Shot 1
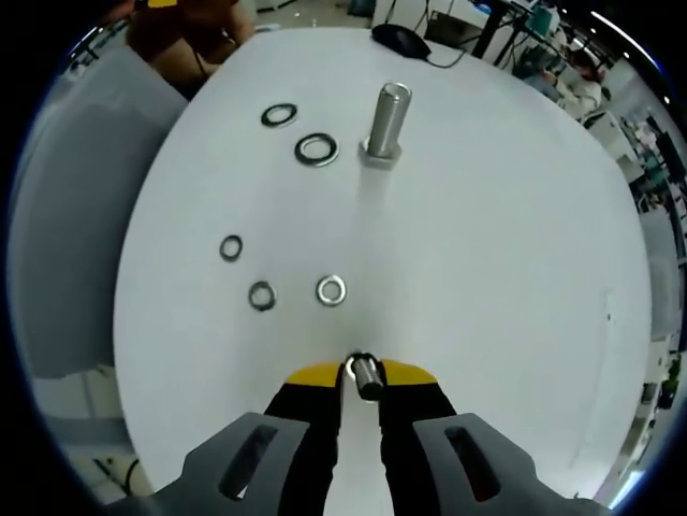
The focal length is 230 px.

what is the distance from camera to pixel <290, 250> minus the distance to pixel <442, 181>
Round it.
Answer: Around -2 cm.
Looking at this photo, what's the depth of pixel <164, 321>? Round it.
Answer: Around 13 cm.
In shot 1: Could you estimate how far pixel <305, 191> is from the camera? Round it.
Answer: Around 16 cm.
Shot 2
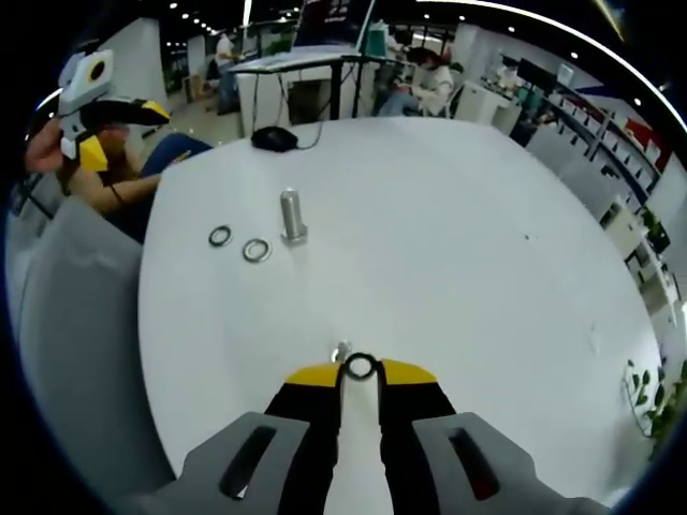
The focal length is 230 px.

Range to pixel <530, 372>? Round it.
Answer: Around 19 cm.
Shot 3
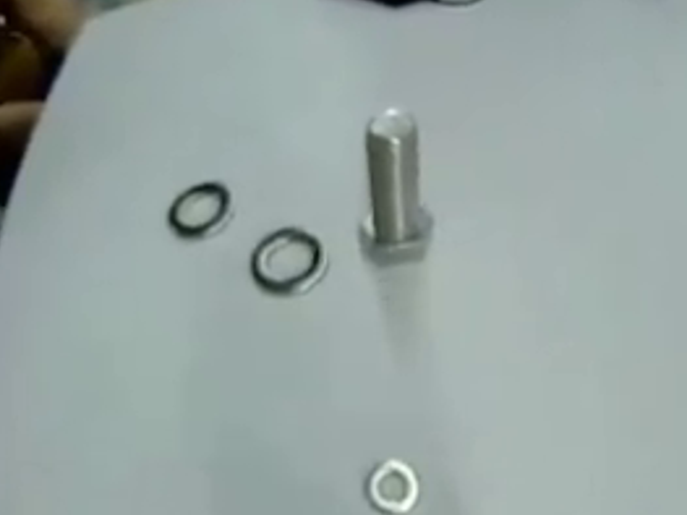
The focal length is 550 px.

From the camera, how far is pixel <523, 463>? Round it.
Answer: Around 18 cm.
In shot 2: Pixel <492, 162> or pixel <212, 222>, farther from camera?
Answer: Pixel <492, 162>.
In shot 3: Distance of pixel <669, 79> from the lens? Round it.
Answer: Around 31 cm.
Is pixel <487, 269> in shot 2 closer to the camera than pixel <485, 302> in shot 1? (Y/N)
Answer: N.
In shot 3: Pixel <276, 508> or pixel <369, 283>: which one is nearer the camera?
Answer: Pixel <276, 508>.
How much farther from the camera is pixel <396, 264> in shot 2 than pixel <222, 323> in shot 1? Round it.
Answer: 13 cm.
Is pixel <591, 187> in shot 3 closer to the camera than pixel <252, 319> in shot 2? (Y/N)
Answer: N.
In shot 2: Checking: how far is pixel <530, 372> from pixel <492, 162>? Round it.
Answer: Around 52 cm.
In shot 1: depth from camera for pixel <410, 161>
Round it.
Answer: Around 17 cm.
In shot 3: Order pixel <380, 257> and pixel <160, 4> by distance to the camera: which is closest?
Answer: Pixel <380, 257>.
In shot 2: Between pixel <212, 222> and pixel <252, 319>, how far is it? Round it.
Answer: Around 17 cm.
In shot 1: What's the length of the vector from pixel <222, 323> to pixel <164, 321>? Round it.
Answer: Around 6 cm.
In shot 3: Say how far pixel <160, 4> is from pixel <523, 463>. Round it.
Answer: Around 47 cm.
